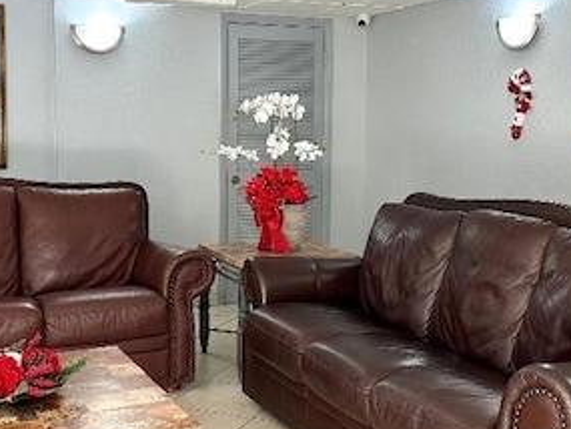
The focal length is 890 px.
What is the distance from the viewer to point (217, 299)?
628 centimetres

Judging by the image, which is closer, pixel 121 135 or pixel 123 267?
pixel 123 267

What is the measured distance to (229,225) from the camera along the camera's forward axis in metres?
6.25

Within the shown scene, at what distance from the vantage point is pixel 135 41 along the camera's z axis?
573 cm

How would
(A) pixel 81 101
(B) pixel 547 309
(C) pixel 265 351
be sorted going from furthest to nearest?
1. (A) pixel 81 101
2. (C) pixel 265 351
3. (B) pixel 547 309

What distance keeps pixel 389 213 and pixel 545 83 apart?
1166mm

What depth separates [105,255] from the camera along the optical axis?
4686 millimetres

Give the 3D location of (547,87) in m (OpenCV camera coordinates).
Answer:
(1.37, -0.66, 4.65)

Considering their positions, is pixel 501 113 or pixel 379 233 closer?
pixel 379 233

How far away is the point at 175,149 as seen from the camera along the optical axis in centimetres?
594

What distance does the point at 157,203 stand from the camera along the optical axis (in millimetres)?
5942

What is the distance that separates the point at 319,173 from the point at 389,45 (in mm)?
1042

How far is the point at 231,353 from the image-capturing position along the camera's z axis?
5.08 metres

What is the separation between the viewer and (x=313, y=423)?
3.56 meters

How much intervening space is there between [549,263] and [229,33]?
3438mm

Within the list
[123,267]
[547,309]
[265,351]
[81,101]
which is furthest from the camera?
[81,101]

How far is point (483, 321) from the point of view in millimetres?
3430

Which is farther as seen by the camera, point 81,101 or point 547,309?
point 81,101

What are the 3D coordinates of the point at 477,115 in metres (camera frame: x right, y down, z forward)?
(1.12, -0.58, 5.20)

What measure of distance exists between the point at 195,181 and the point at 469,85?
1.94 metres

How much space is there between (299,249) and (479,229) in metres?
1.35

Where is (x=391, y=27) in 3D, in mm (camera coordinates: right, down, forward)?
(725, -1282, 6084)

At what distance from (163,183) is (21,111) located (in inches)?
41.0
